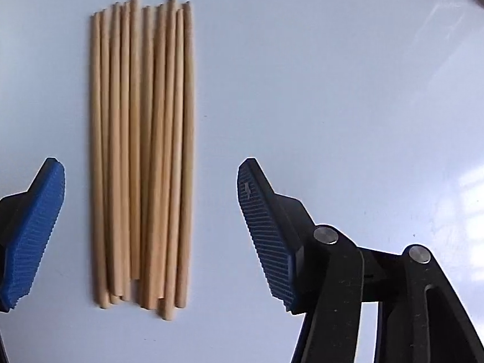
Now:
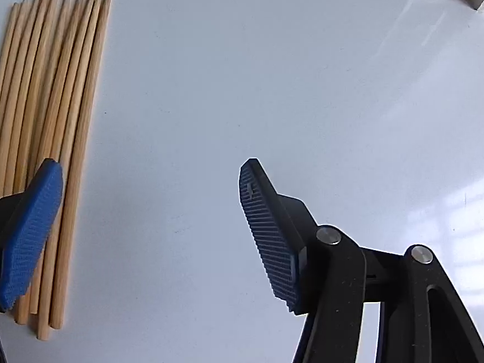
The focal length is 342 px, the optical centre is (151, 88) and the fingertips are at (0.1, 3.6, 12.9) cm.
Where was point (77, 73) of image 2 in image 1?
[174, 81]
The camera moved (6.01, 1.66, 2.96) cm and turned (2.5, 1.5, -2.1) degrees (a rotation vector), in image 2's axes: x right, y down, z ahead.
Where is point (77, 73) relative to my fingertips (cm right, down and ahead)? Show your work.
In image 1: (174, 81)
Lens distortion: small
Corrected for the turn = (174, 81) rotated by (-2.5, -1.5, 2.1) degrees = (165, 97)
Disparity in x = 165 − 77 = 88 px
Pixels from centre = 165 − 151 = 14 px
Depth = (focal length × move right − pixels from centre × move ahead) ÷ disparity = (342 × 6.01 − 14 × 2.96) ÷ 88 = (2055.42 − 41.44) ÷ 88 = 2013.98 ÷ 88 = 22.9 cm
Right of the camera ≈ -5.1 cm
Down from the camera ≈ -1.1 cm
From the fingertips = (right, down, depth) − fingertips = (-5.1, -1.1, 22.9) − (0.1, 3.6, 12.9) = (-5.2, -4.7, 10.0) cm
Would the fingertips close on that exact spot? no
